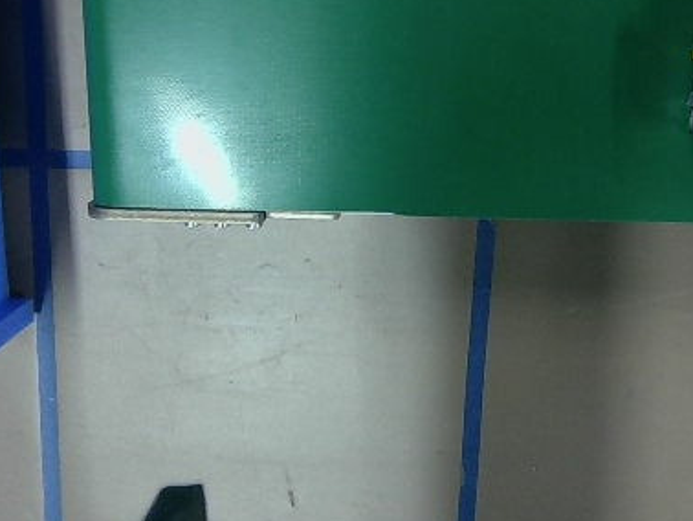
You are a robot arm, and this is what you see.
farther of pixel (277, 85) and pixel (648, 353): pixel (648, 353)
farther of pixel (655, 356) and pixel (189, 158): pixel (655, 356)
farther of pixel (66, 285) and pixel (127, 215): pixel (66, 285)
